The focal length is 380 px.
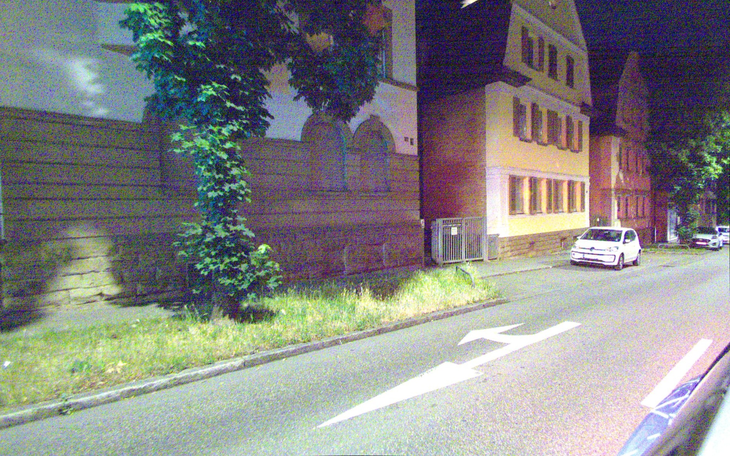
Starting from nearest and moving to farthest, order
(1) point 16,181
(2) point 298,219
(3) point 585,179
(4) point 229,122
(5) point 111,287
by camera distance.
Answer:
1. (4) point 229,122
2. (1) point 16,181
3. (5) point 111,287
4. (2) point 298,219
5. (3) point 585,179

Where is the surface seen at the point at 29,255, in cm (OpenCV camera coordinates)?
(-496, 47, 566)

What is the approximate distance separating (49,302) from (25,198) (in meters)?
1.57

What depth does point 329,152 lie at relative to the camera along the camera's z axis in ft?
31.1

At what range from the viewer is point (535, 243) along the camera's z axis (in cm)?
1651

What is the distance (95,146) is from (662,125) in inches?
1225

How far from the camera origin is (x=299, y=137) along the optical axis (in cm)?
880

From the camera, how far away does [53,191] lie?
5.90 metres

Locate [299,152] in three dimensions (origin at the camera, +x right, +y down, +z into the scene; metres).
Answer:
(-1.41, -1.58, 8.75)

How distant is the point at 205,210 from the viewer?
4.78m

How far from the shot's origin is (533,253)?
639 inches

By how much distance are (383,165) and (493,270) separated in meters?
4.53

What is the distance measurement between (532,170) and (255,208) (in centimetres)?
1270

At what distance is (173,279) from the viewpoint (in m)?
6.97

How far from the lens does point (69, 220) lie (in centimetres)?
603

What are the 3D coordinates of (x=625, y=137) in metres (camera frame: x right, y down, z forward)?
(17.02, -5.33, 24.21)

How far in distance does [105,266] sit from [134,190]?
132cm

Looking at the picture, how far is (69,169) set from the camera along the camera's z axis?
6026 millimetres

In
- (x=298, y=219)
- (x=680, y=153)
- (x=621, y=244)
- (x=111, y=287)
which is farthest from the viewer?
(x=680, y=153)

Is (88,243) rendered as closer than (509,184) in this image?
Yes

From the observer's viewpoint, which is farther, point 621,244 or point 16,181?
point 621,244

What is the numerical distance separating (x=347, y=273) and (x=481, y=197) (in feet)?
26.2
